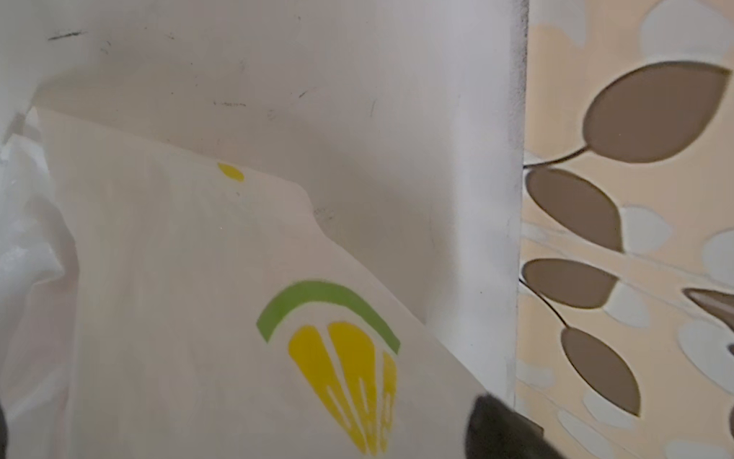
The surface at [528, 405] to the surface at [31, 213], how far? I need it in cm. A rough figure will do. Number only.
78

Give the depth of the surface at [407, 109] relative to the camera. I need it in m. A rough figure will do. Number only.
0.33

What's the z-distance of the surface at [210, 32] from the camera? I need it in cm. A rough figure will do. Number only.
19

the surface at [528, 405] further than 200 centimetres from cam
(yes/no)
no

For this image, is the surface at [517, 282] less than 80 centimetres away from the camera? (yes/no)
yes

